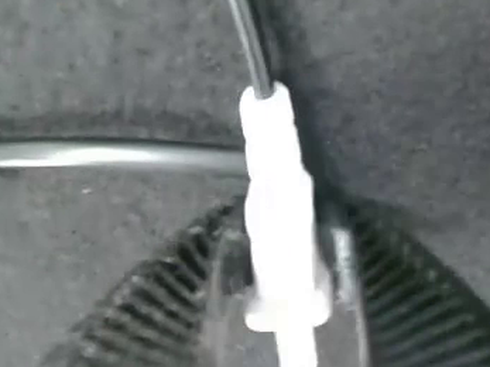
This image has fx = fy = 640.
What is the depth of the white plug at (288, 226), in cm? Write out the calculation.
Actual size ≈ 1.2 cm
Edge pixels: (246, 228), (314, 226)
Size in the image = √((314 - 246)² + (228 - 226)²) = 68 px
Distance = focal length · actual size / size in the image = 640 · 1.2 / 68 = 11.3 cm
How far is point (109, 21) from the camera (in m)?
0.10
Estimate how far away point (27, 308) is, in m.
0.15
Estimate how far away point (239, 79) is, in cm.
10.5
